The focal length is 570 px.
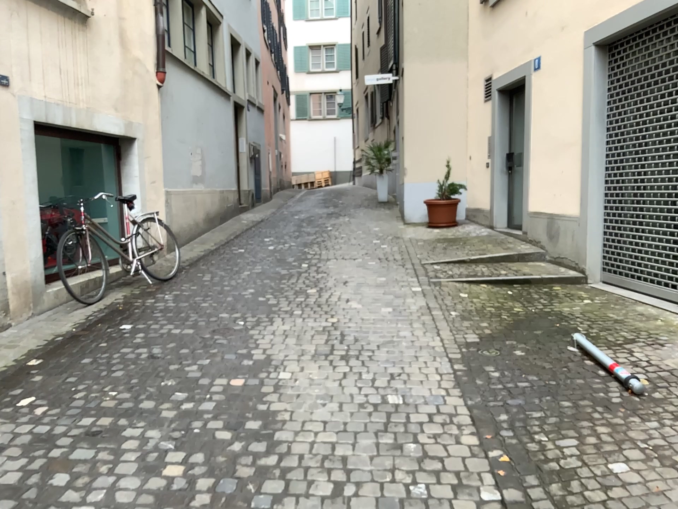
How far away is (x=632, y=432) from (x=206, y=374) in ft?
7.76

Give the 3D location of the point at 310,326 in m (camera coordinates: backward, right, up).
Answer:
(-4.42, -0.18, -0.56)

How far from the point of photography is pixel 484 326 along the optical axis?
4406 millimetres

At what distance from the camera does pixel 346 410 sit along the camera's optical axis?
3.02 meters

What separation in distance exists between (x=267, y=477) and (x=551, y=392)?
5.43 feet

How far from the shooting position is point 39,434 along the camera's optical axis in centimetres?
281

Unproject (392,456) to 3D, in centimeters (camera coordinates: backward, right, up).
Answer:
(-259, 27, -92)

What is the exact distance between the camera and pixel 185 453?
8.59 feet

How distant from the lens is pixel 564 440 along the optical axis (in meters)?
2.63

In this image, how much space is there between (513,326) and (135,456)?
2.95 meters

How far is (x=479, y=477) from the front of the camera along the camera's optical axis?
241 cm

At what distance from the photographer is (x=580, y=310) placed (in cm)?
480

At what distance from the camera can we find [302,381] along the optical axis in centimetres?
340

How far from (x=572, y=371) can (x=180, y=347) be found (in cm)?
259

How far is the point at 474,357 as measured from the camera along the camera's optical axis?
372 centimetres

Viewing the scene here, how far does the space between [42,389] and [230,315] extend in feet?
5.47

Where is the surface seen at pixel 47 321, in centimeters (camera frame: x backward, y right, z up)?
(-471, -238, -55)
